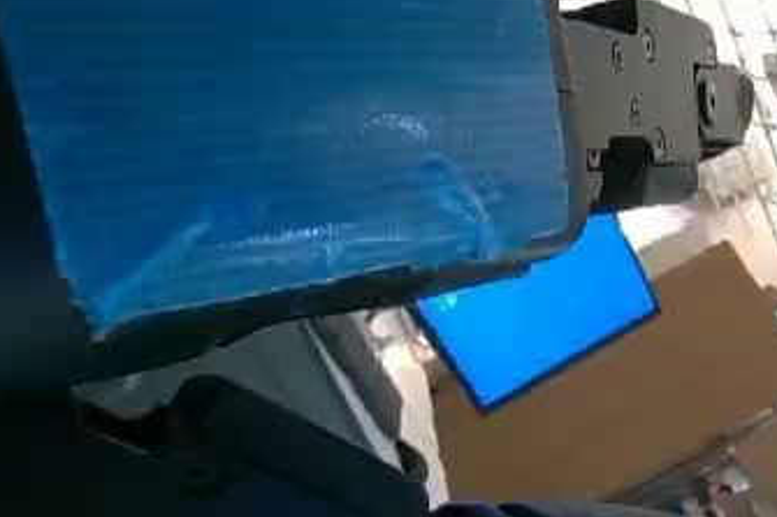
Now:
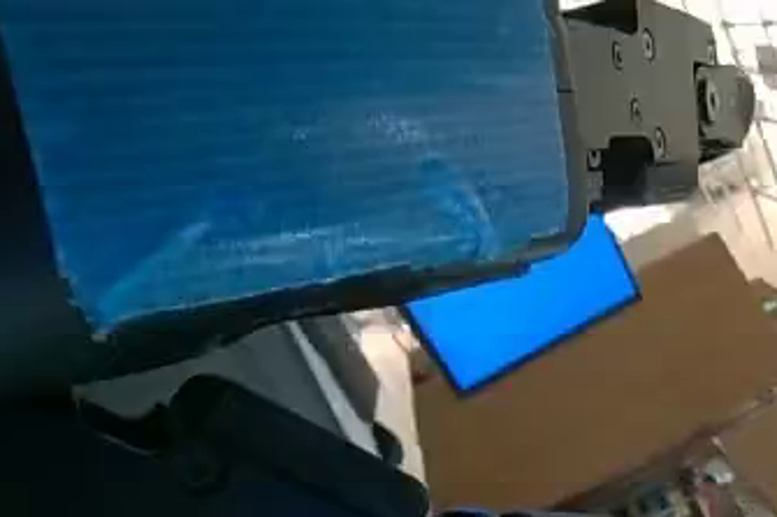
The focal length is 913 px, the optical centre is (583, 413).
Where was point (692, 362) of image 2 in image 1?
[706, 371]
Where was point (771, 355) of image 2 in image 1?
out of view
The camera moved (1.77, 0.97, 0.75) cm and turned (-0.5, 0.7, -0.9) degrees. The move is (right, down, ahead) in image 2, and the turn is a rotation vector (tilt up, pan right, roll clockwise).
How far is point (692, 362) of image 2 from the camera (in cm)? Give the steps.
Same point in image 1: (706, 371)
Lens distortion: small
Corrected for the turn = (706, 371) rotated by (0.5, -0.7, 0.9) degrees = (695, 365)
Shift in x = 695 - 692 = 3 px, too small to triangulate
Estimated depth ≈ 425.2 cm
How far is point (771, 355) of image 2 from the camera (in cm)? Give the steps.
Same point in image 1: out of view, so can't triangulate
Estimated depth ≈ 420.7 cm
